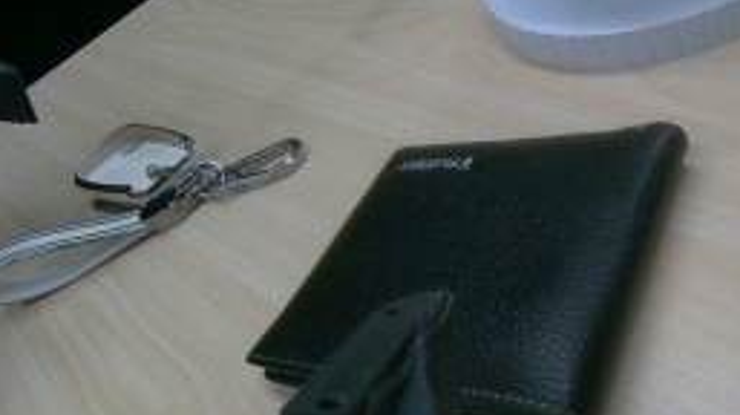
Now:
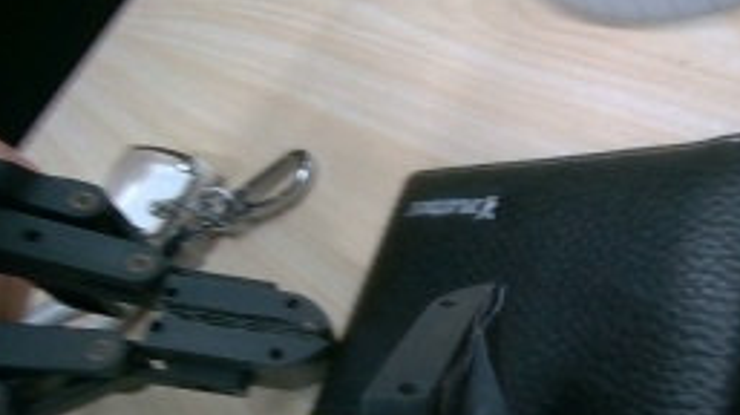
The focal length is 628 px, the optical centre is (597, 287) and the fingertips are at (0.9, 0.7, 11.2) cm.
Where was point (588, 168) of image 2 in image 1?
[534, 145]
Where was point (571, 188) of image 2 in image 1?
[523, 155]
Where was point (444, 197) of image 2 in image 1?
[431, 158]
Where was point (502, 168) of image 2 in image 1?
[472, 145]
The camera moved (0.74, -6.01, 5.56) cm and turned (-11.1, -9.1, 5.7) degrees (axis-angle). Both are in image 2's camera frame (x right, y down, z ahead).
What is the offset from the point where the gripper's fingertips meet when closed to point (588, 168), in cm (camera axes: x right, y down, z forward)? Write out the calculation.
Match in image 1: (534, 145)
Lens distortion: small
Without the rotation = (534, 145) rotated by (11.1, 9.1, -5.7) degrees = (612, 13)
Parallax in y = 13 − 168 = -155 px
Pixels from centre = 13 − 287 = -274 px
Depth = (focal length × move down − pixels from centre × move ahead) / parallax = (628 × (-6.01) − (-274) × 5.56) / (-155) = (-3774.28 − (-1523.44)) / (-155) = -2250.84 / (-155) = 14.5 cm
Right of the camera = (x − centre x) × depth / focal length = (588 − 597) × 14.5 / 628 = -0.2 cm
Down from the camera = (y − centre y) × depth / focal length = (168 − 287) × 14.5 / 628 = -2.7 cm
From the fingertips = (right, down, depth) − fingertips = (-0.2, -2.7, 14.5) − (0.9, 0.7, 11.2) = (-1.1, -3.4, 3.3) cm
Would the fingertips close on that exact spot? no
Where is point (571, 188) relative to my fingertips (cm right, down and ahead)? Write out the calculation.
Match in image 1: (523, 155)
Lens distortion: small
Without the rotation = (523, 155) rotated by (11.1, 9.1, -5.7) degrees = (602, 26)
Parallax in y = 26 − 188 = -162 px
Pixels from centre = 26 − 287 = -261 px
Depth = (focal length × move down − pixels from centre × move ahead) / parallax = (628 × (-6.01) − (-261) × 5.56) / (-162) = (-3774.28 − (-1451.16)) / (-162) = -2323.12 / (-162) = 14.3 cm
Right of the camera = (x − centre x) × depth / focal length = (571 − 597) × 14.3 / 628 = -0.6 cm
Down from the camera = (y − centre y) × depth / focal length = (188 − 287) × 14.3 / 628 = -2.3 cm
From the fingertips = (right, down, depth) − fingertips = (-0.6, -2.3, 14.3) − (0.9, 0.7, 11.2) = (-1.5, -3.0, 3.1) cm
Would the fingertips close on that exact spot? no
